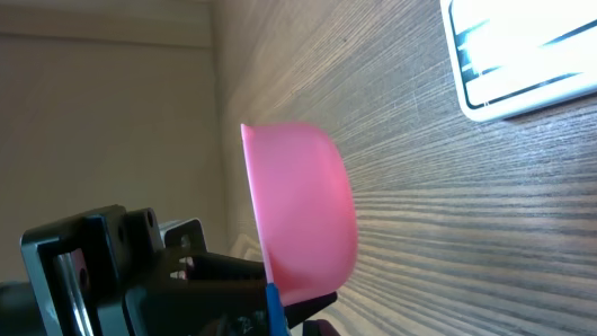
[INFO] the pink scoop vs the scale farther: The scale
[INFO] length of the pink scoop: 6.5 cm
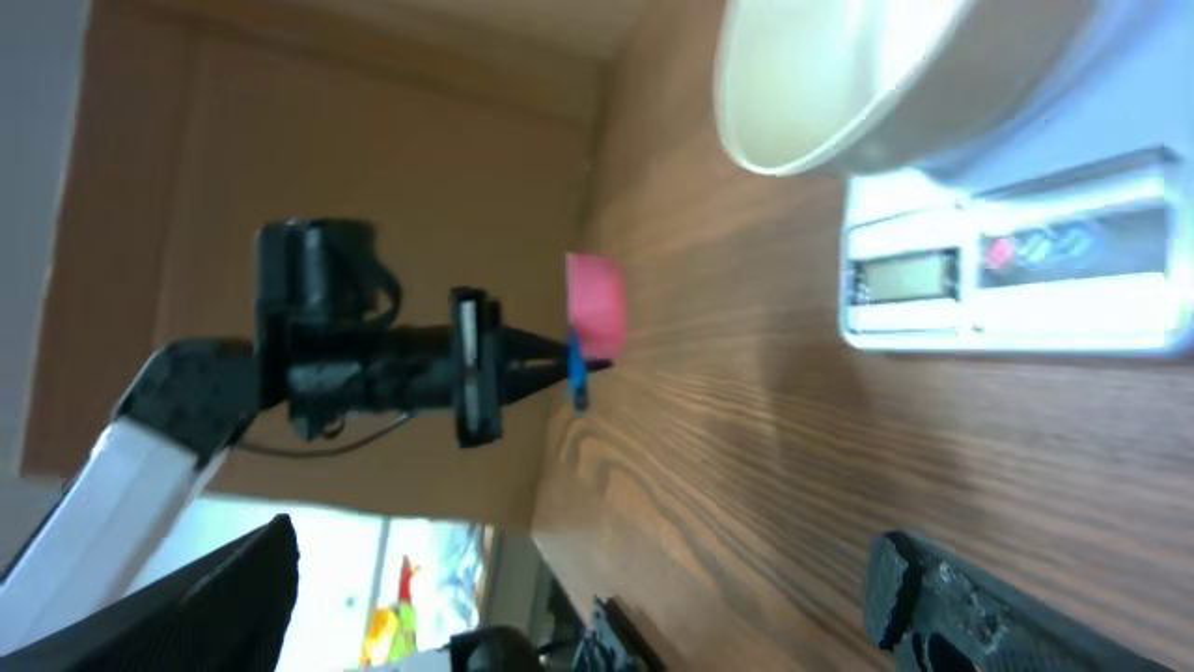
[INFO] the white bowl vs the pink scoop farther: The pink scoop
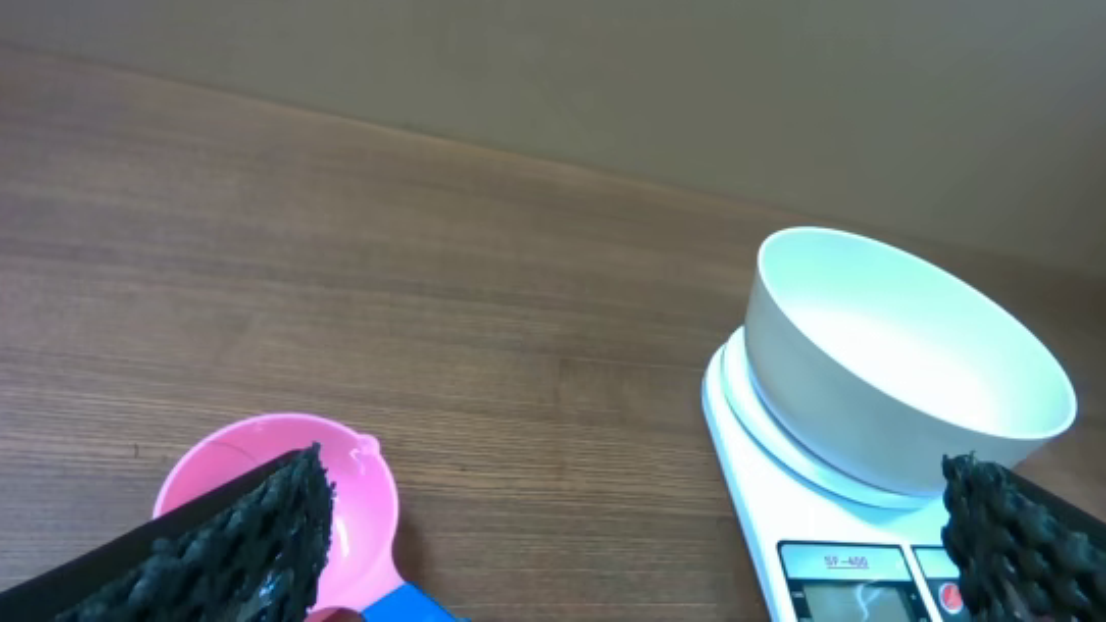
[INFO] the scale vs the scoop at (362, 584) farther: The scale
